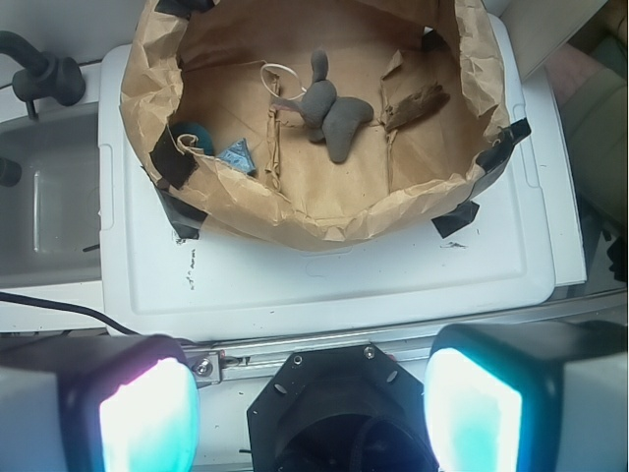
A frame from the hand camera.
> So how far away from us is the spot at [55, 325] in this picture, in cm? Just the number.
29.5
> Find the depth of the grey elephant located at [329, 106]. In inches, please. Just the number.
10.8
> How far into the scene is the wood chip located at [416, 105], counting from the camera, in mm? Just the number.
283
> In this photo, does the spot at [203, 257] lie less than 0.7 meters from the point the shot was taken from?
Yes.
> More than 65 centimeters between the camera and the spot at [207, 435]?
No.
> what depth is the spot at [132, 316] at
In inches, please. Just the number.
11.4
